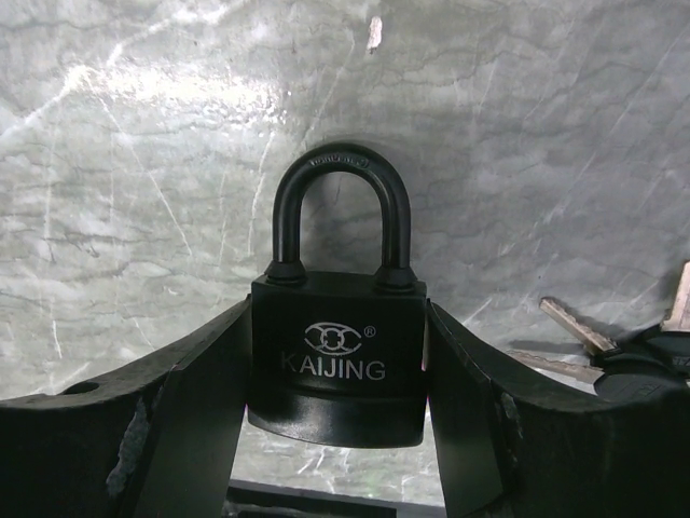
Query: So how far is the point at 378,351 from the point at 518,158? Measure in centimeters.
Result: 6.9 cm
Query: How far into the scene is the point at 579,97, counting from the camera? Measure in centimeters.
Result: 11.0 cm
Query: What's the depth to the point at 609,266? Measure in centimeters.
Result: 14.3 cm
Query: From where this photo was taken, how far away is the point at 406,394? Measure in centimeters.
Result: 12.7 cm
